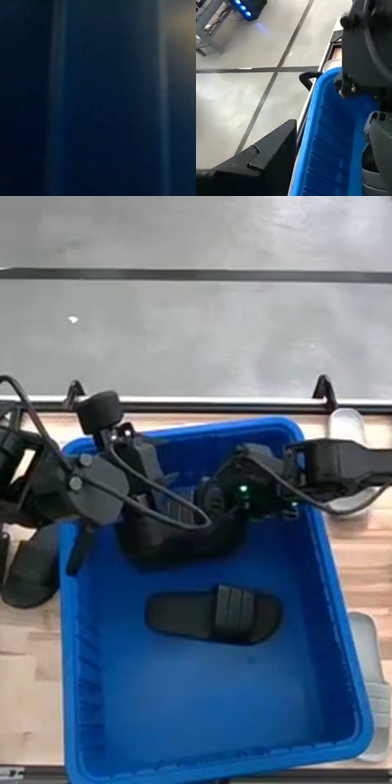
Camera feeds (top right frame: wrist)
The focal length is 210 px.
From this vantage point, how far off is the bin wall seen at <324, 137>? approx. 1.4 ft
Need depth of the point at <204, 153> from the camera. approx. 7.7 ft
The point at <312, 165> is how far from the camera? approx. 1.2 ft
